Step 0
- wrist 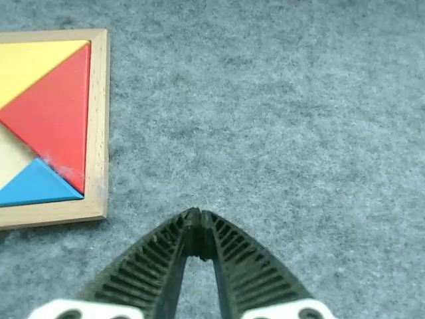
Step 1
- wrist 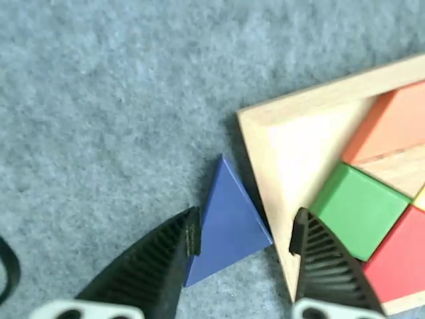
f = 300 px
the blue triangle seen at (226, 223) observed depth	132 mm
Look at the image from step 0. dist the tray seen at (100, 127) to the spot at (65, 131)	18 mm
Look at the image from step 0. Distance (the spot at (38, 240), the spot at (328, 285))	145 mm
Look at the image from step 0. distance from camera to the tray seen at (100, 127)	165 mm
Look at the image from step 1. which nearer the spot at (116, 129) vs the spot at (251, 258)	The spot at (116, 129)
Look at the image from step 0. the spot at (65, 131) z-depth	162 mm
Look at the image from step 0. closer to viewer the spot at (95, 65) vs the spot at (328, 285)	The spot at (328, 285)
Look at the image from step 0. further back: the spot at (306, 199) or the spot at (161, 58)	The spot at (161, 58)
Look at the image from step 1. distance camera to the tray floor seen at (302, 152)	130 mm
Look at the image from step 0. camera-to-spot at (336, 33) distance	215 mm
